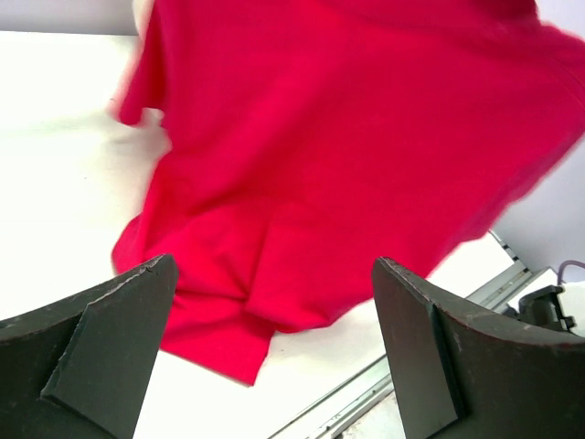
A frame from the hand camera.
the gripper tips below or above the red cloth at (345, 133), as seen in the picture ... Below
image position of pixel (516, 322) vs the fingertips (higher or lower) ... Lower
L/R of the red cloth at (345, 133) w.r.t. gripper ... Right
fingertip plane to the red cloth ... 194 millimeters
